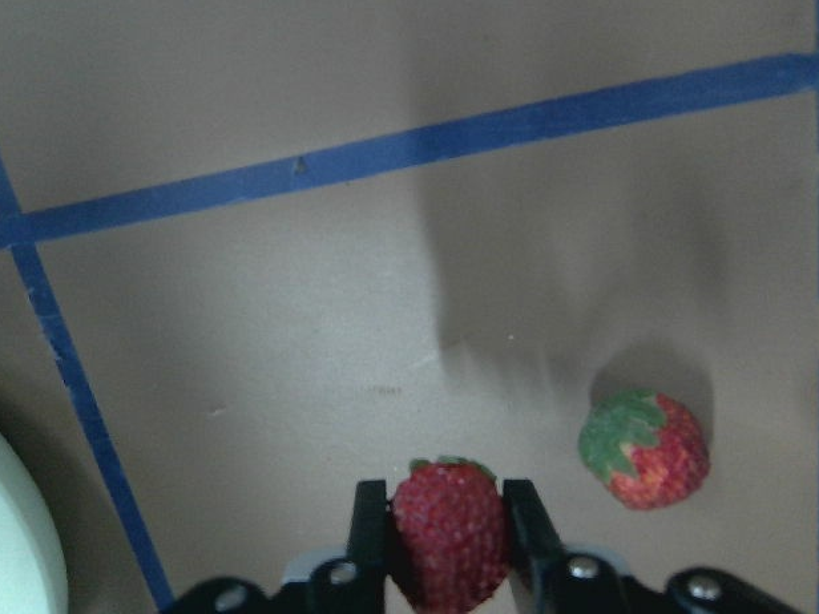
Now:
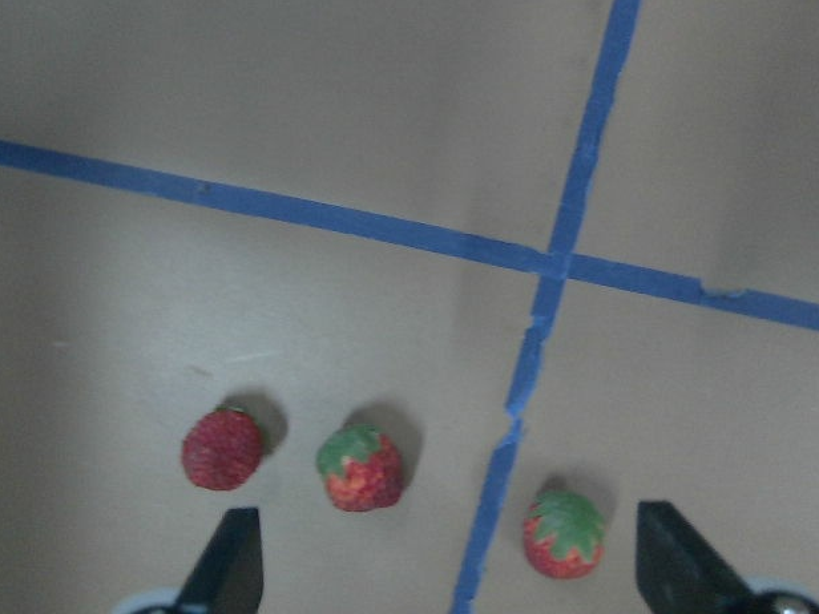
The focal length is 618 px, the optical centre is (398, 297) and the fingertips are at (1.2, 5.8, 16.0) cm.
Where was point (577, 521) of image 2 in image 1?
out of view
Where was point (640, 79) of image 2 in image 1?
out of view
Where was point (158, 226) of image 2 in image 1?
[266, 235]
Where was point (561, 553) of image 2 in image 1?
out of view
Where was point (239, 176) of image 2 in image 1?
[336, 129]
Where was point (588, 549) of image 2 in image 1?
out of view
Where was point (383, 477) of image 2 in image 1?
[689, 456]
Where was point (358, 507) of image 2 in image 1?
[666, 502]
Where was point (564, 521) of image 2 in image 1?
out of view
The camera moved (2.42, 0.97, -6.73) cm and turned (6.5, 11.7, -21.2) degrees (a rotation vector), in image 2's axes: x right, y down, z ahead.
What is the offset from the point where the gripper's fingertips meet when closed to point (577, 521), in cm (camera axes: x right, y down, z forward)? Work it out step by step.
Same point in image 1: out of view, so can't triangulate
Depth by eye: about 22.8 cm
Right of the camera = (x - centre x) * depth / focal length = (577 - 398) * 22.8 / 618 = 6.6 cm
Down from the camera = (y - centre y) * depth / focal length = (521 - 297) * 22.8 / 618 = 8.3 cm
From the fingertips = (right, down, depth) - fingertips = (6.6, 8.3, 22.8) - (1.2, 5.8, 16.0) = (5.4, 2.5, 6.8) cm
Is that point where the fingertips would close? no
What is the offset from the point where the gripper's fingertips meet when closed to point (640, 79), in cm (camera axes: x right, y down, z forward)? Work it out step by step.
Same point in image 1: out of view, so can't triangulate
Depth by eye: about 21.7 cm
Right of the camera = (x - centre x) * depth / focal length = (640 - 398) * 21.7 / 618 = 8.5 cm
Down from the camera = (y - centre y) * depth / focal length = (79 - 297) * 21.7 / 618 = -7.7 cm
From the fingertips = (right, down, depth) - fingertips = (8.5, -7.7, 21.7) - (1.2, 5.8, 16.0) = (7.3, -13.5, 5.7) cm
Is that point where the fingertips would close? no
